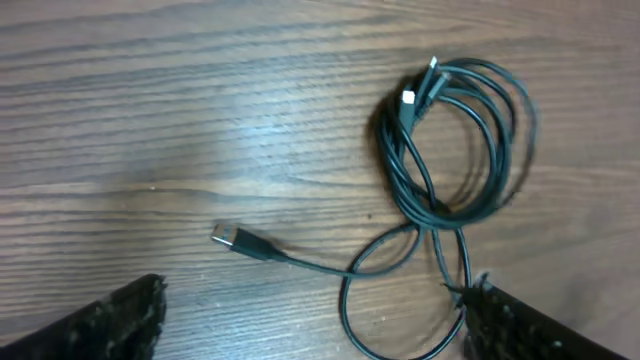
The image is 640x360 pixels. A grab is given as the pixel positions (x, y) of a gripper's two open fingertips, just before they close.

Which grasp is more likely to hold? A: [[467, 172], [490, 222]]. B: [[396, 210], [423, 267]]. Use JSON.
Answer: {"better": "A", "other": "finger_hits_object"}

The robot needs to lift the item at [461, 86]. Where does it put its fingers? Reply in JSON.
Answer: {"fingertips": [[388, 63], [468, 130]]}

